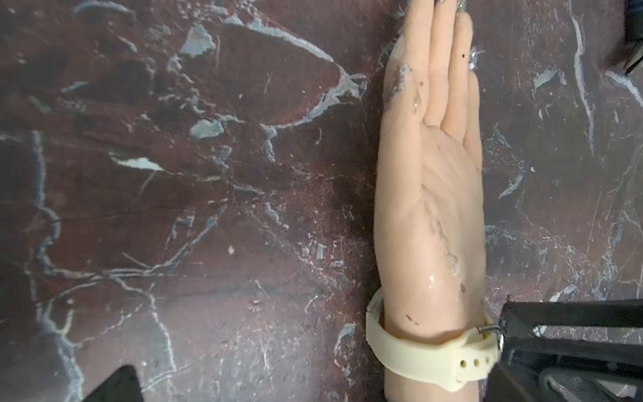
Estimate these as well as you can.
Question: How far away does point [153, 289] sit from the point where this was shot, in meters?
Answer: 0.133 meters.

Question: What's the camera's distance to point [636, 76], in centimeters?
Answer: 36.4 centimeters.

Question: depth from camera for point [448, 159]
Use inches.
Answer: 6.4 inches.

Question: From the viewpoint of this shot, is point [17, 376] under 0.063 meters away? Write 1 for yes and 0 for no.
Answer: 0

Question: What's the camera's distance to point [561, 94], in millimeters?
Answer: 286 millimeters.

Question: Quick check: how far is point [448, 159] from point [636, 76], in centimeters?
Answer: 34.8 centimeters.

